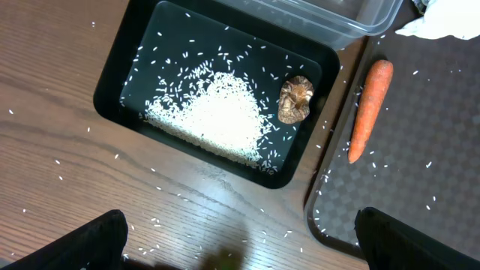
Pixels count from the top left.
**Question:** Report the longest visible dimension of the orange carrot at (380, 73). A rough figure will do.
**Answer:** 0.14 m

